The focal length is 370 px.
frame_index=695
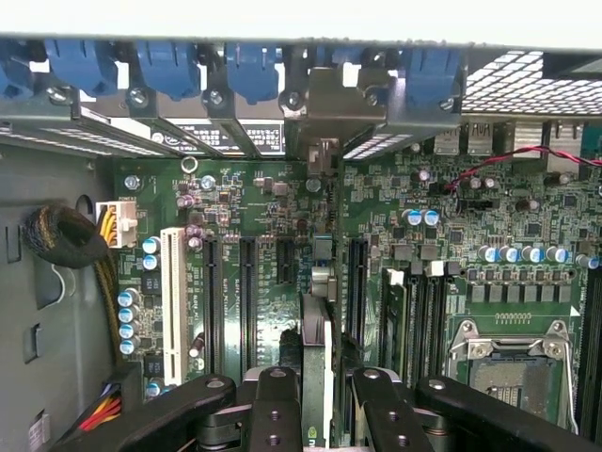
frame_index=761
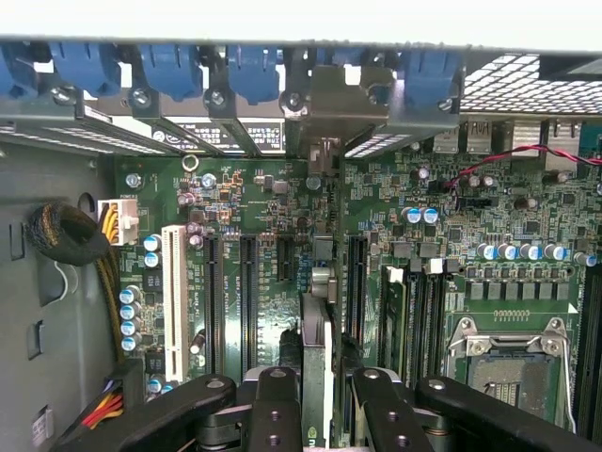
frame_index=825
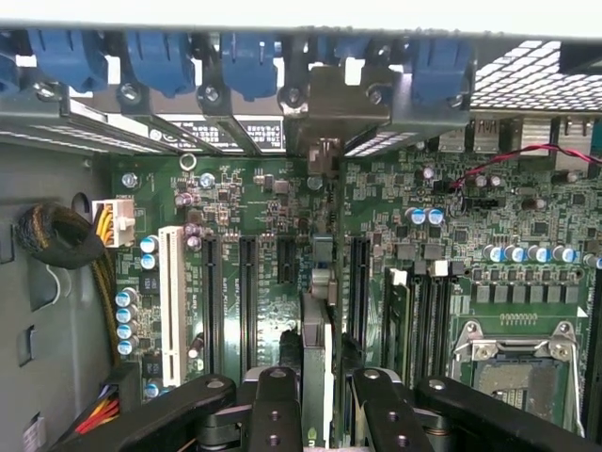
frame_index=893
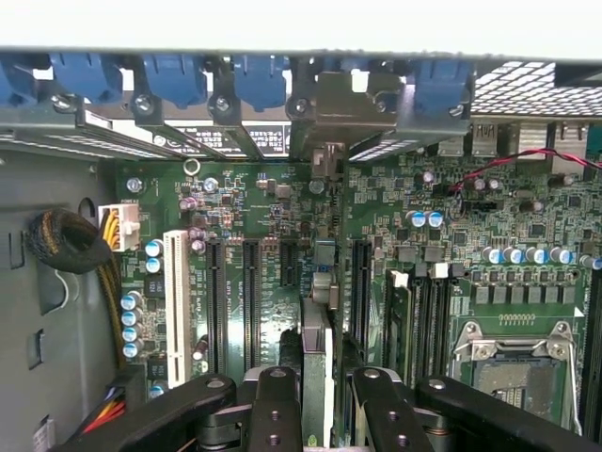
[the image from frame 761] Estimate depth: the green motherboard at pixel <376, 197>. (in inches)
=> 8.4 inches
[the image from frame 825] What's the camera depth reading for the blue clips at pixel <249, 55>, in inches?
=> 3.1 inches
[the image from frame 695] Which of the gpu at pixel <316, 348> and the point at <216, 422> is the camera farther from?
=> The gpu at pixel <316, 348>
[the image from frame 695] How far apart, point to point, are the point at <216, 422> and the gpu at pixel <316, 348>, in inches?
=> 2.1 inches
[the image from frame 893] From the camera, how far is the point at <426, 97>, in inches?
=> 3.4 inches
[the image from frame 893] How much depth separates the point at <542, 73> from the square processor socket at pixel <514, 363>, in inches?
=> 4.5 inches
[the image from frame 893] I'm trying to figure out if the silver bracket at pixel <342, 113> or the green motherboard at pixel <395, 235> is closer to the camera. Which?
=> The silver bracket
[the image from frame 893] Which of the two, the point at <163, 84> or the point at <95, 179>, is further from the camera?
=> The point at <95, 179>
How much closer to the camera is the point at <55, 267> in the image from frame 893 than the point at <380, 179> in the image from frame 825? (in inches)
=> 2.2 inches
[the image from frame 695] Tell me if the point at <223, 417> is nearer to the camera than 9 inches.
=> Yep
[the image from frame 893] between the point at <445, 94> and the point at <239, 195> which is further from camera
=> The point at <239, 195>
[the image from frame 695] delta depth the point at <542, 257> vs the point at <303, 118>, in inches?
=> 4.4 inches
